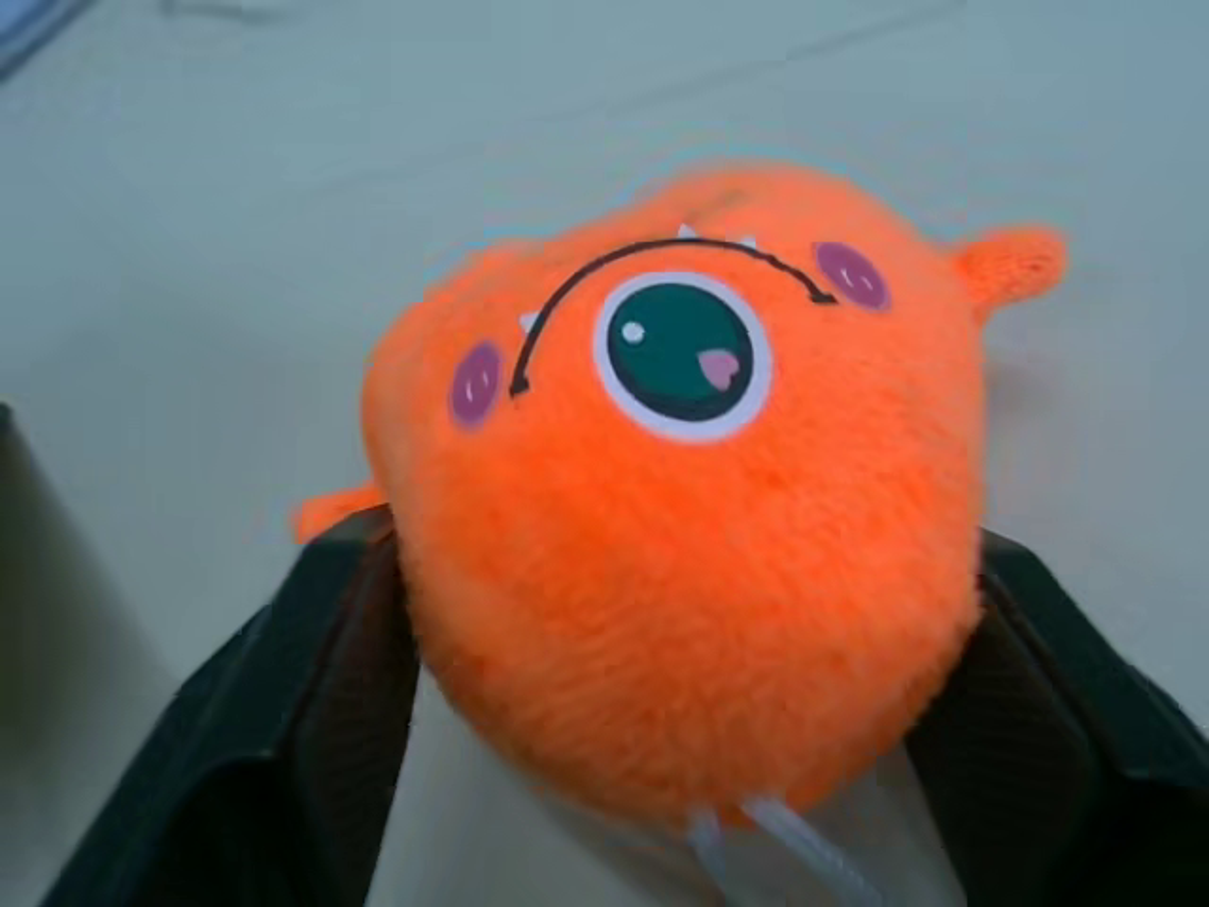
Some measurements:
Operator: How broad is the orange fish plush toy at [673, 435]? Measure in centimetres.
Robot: Roughly 7.8 centimetres
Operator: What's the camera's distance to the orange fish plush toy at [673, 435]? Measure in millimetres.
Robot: Roughly 72 millimetres
